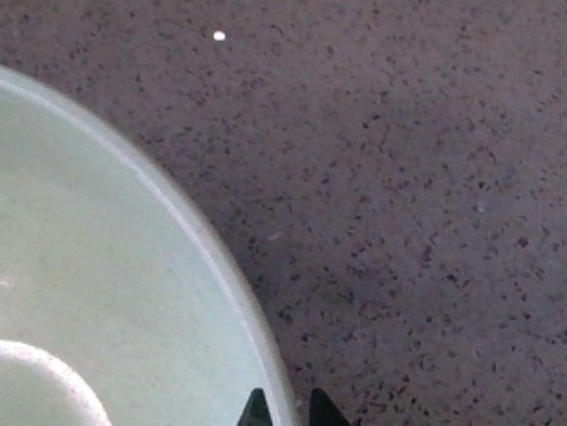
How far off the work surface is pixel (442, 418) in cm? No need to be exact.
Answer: 0
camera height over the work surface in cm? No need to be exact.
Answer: 21
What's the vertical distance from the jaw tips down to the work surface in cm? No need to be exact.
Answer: 11
